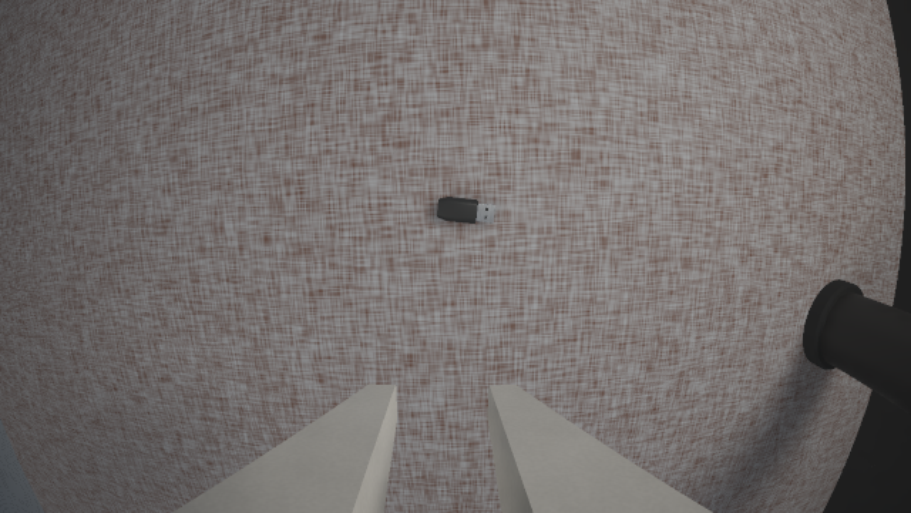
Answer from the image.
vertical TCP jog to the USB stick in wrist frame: 0.040 metres up
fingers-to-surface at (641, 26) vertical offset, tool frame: 0.180 metres up
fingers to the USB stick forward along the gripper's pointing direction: 0.181 metres
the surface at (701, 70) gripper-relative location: 0.198 metres right, 0.153 metres up and 0.184 metres forward
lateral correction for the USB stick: right
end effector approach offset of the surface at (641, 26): 0.184 metres
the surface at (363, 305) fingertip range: 0.203 metres
